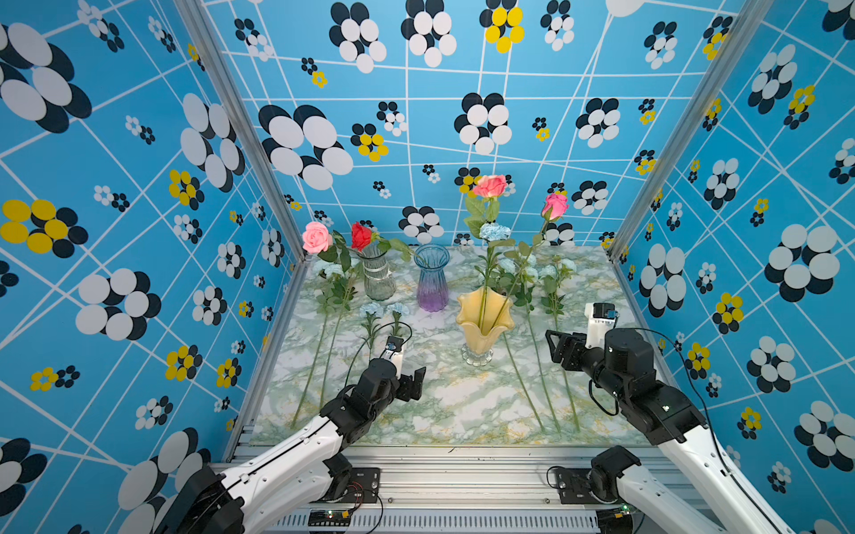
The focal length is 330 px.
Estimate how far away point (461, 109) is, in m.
0.883
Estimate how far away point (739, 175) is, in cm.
75.3
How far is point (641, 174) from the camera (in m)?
1.015
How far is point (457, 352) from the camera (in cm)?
97.6
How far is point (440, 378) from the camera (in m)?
0.921
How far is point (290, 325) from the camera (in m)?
1.041
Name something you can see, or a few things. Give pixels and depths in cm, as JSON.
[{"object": "white blue flower stem", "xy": [530, 401], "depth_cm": 87.6}, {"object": "white blue flower bunch", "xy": [533, 333], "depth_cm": 100.3}, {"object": "pink rose stem", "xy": [316, 239], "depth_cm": 68.0}, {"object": "red rose stem", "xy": [362, 235], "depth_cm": 84.7}, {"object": "small green circuit board", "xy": [315, 518], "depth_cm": 73.2}]
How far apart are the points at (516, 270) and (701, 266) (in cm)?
49.6
